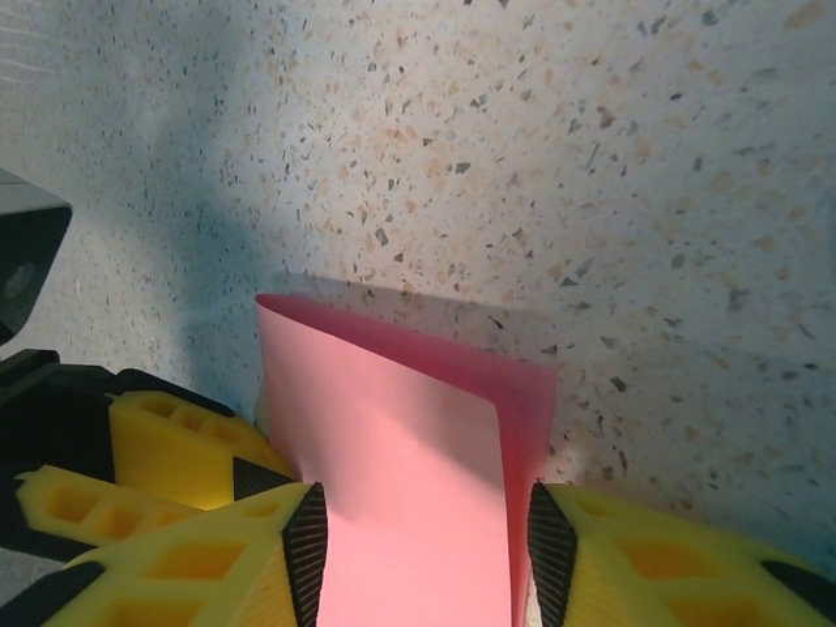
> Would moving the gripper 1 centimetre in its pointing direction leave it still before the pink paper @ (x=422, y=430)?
yes
